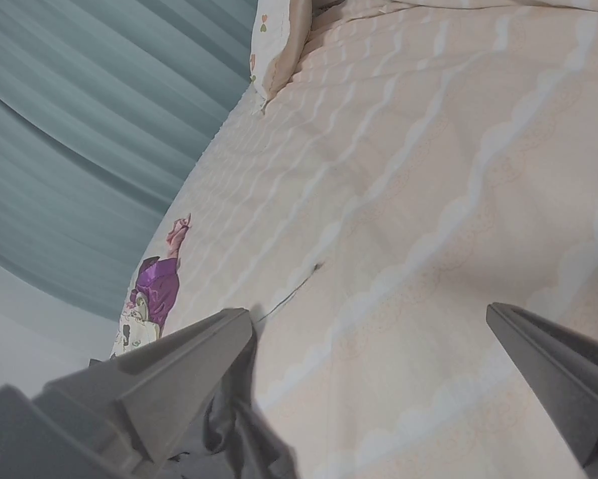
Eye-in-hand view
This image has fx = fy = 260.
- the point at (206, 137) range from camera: 1610 mm
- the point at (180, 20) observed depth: 1113 mm
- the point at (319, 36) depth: 529 mm
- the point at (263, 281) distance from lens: 297 mm
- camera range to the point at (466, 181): 132 mm
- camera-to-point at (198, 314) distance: 430 mm
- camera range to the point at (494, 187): 115 mm
